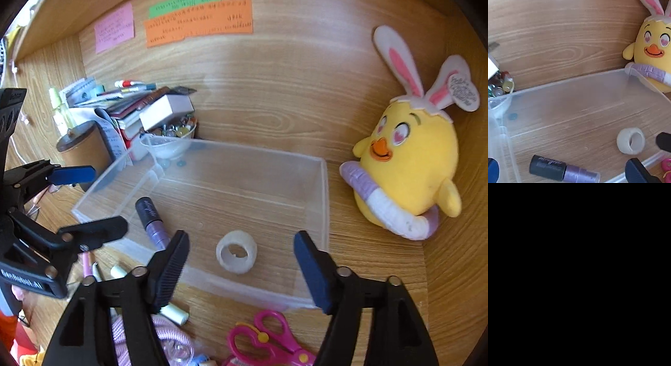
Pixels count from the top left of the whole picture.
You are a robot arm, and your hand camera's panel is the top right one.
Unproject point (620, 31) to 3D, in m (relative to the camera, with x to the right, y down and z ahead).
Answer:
(0.100, -0.149, 0.366)

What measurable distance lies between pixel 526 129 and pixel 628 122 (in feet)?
0.581

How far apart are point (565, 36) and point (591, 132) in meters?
0.195

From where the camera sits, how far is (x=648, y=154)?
0.741ft

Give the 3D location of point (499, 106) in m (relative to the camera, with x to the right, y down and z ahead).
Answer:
(-0.113, 0.020, 0.206)

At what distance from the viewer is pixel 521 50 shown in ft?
0.943

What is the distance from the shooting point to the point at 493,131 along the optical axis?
6.84 inches

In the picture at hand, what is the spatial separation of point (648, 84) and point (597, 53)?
0.163m

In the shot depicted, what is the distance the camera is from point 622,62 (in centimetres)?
42.7

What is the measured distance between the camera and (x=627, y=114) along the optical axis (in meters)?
0.292

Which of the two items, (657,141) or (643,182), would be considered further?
(657,141)

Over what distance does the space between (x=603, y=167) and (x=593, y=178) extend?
0.038 metres

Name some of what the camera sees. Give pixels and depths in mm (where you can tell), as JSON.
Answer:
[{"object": "beige tape roll", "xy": [630, 141], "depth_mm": 213}, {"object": "clear plastic bin", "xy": [500, 155]}, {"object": "yellow chick plush", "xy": [664, 59], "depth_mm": 289}]

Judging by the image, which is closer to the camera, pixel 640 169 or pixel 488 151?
pixel 640 169

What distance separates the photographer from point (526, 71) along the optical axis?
0.318m

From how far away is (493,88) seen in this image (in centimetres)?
23.4

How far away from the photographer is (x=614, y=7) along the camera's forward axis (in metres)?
0.321

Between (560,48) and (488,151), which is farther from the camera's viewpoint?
(560,48)
